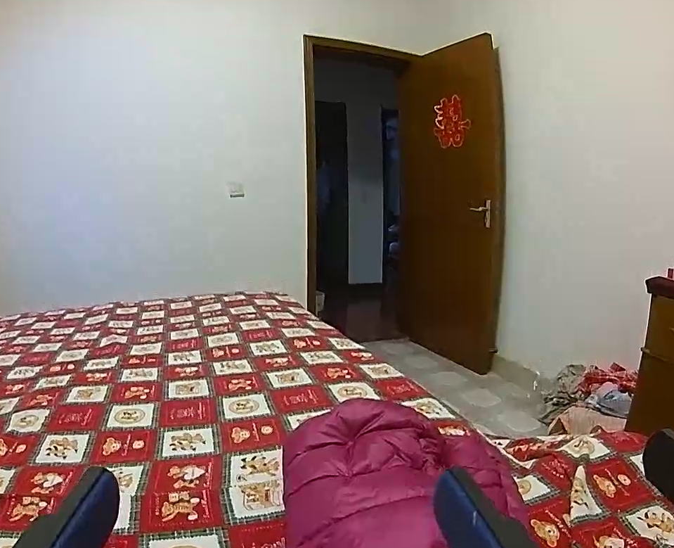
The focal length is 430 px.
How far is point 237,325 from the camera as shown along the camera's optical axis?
1.163 metres

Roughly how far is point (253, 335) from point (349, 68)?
273.3cm

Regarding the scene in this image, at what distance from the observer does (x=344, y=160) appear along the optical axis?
3230 mm

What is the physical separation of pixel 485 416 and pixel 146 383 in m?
1.554

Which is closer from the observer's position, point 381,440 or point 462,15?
point 381,440

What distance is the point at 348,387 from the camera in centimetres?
73.7

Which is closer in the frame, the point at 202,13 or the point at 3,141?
the point at 3,141

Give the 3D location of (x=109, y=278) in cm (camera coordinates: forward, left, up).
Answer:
(212.8, 123.2, 1.1)

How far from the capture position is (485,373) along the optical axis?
2323 millimetres

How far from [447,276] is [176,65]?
7.190ft

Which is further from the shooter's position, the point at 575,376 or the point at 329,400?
the point at 575,376

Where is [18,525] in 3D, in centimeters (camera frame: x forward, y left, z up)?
(31.2, 34.2, -26.2)

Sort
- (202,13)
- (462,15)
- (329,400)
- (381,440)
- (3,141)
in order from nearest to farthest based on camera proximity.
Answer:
1. (381,440)
2. (329,400)
3. (3,141)
4. (202,13)
5. (462,15)

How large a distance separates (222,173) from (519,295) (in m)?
1.860

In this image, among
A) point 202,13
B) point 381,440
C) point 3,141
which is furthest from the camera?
point 202,13

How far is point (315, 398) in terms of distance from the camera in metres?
0.697

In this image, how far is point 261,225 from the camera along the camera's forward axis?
97.04 inches

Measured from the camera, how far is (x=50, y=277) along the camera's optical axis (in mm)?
1981

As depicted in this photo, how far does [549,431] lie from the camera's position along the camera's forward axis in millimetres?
1609

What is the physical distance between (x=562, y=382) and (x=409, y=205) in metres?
1.836

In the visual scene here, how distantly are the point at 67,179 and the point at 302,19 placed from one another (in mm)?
1692

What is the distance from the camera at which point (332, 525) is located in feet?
1.010

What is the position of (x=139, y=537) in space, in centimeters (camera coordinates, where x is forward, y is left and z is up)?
(33.8, 19.3, -25.9)
